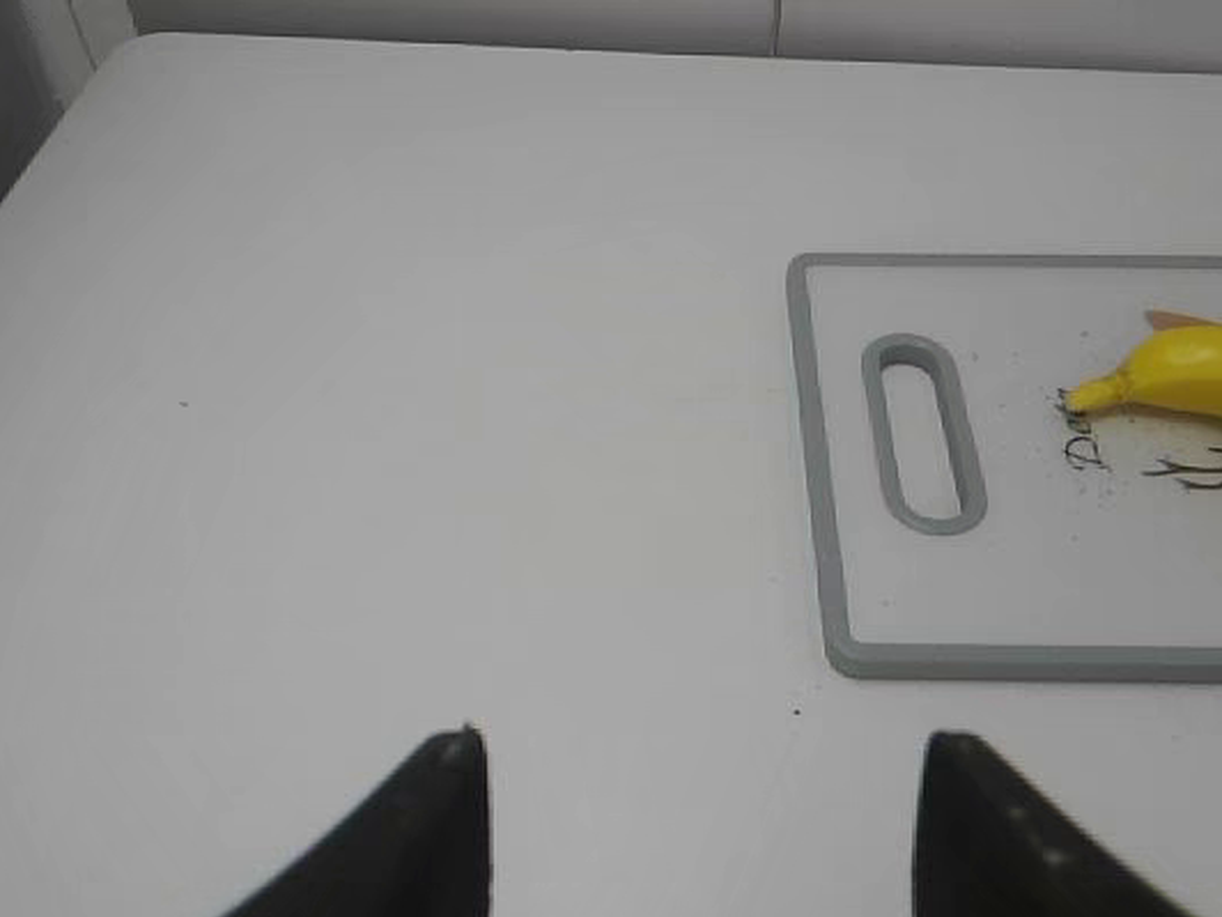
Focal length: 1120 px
### width of the handle?
My estimate is 4.1 cm.

### How far does the handle lie from the point of view of this shot?
Somewhere near 49.0 cm.

